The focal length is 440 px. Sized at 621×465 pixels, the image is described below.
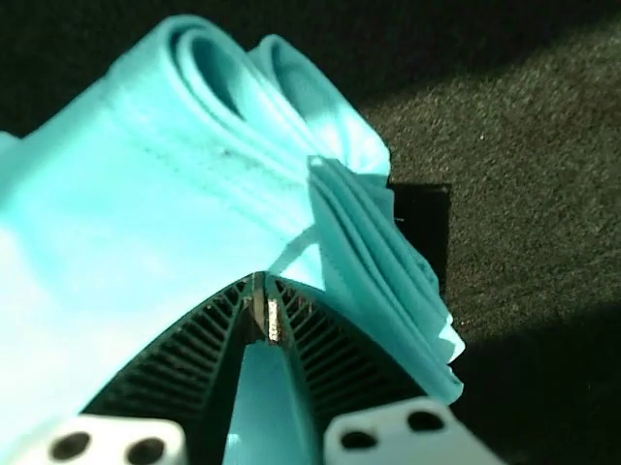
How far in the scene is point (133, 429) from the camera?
7.5 centimetres

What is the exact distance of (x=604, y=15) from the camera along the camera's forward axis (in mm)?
123

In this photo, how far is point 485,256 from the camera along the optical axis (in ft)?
0.453

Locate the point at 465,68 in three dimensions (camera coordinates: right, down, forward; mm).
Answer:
(46, -49, 128)

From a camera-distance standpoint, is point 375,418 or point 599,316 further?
point 599,316

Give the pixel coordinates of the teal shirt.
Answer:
(146, 223)

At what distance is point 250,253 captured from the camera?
130mm

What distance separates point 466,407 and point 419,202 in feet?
0.232

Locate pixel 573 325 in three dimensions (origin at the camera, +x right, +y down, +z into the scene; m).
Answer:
(0.085, 0.029, 0.140)

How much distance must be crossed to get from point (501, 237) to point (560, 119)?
0.038 m

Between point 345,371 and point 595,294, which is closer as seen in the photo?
point 345,371

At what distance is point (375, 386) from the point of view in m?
0.088

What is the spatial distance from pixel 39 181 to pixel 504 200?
138 millimetres

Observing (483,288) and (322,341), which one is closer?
(322,341)

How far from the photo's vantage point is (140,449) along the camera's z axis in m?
0.073

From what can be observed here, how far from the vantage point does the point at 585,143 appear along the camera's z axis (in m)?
0.130

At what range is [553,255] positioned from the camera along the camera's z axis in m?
0.137

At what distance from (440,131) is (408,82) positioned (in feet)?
0.056
